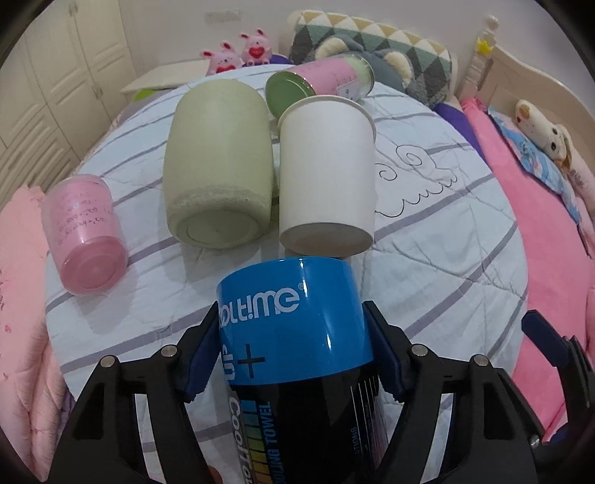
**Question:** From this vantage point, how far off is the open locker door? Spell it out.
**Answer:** Can't see any open locker door.

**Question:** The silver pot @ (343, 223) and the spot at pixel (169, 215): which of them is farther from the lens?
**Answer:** Not in view.

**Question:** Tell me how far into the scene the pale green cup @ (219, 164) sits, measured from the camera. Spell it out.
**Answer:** Eleven centimetres.

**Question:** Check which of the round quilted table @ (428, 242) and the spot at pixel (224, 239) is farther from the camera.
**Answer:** The round quilted table @ (428, 242).

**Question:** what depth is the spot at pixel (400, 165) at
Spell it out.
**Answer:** Nineteen centimetres.

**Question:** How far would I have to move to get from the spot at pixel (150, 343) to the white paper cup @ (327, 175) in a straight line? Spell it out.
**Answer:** Fourteen centimetres.

